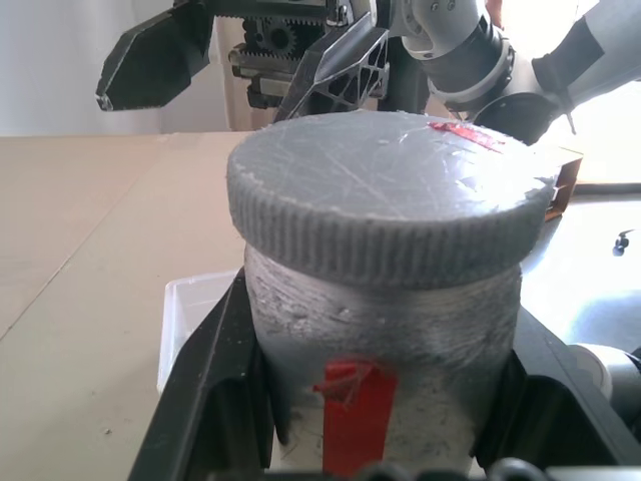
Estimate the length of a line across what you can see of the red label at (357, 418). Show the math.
True size ~ 1.0 cm
Opposite edges: (324, 418), (389, 418)
Size in the image = 389 - 324 = 65 px
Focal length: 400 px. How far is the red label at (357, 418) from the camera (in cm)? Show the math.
Distance from the camera = focal length * true size / size in the image = 400 * 1.0 / 65 = 6.2 cm
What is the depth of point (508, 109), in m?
0.295
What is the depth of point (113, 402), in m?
0.228
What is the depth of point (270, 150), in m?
0.062
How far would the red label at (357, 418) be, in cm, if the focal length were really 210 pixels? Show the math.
Distance from the camera = focal length * true size / size in the image = 210 * 1.0 / 65 = 3.2 cm
